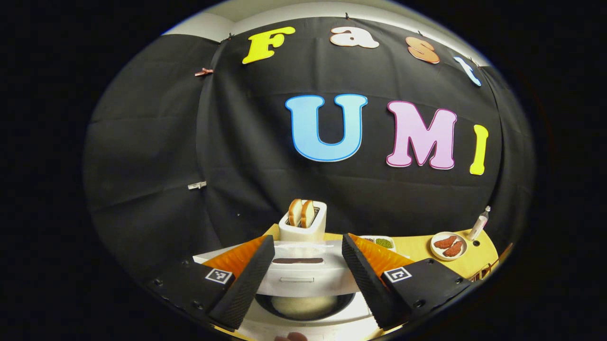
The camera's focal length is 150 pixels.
Operator: Which is further into the scene, the point at <262, 187> or the point at <424, 132>?
Robot: point at <262, 187>
Operator: Report the depth value at the point at <225, 244>. In cm, please. Digits only.
Robot: 77.7
Operator: From where this photo was taken, how far away is the point at <224, 72>? In cm, please. Digits only.
Robot: 55.2
Operator: Given the point at <263, 218> and the point at <261, 130>, return the one farther from the camera.
Robot: point at <263, 218>
